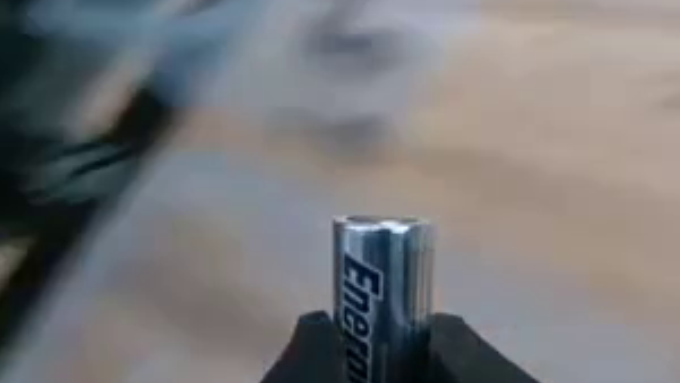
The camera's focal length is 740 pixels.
Question: If you measured straight from the silver-and-black battery at (384,302) to the point at (187,257) with a ruler, what would you get?
Answer: 17.3 inches.

Question: How much distance separates the camera from the silver-and-black battery at (384,302)?
Answer: 3.8 inches.

Question: Which one is more distant from the lens: the point at (554,361) or the point at (187,257)?
Answer: The point at (187,257).

Question: distance from camera to the point at (422,137)?
Answer: 17.5 inches.

Question: How far are the point at (549,295) and the point at (461,347) from each other?
Answer: 10.3 inches.

Question: What is the depth value of the point at (558,288)?
Answer: 13.4 inches.

Question: Given the point at (461,347) and the point at (579,103), return the one farther from the camera.
Answer: The point at (579,103).

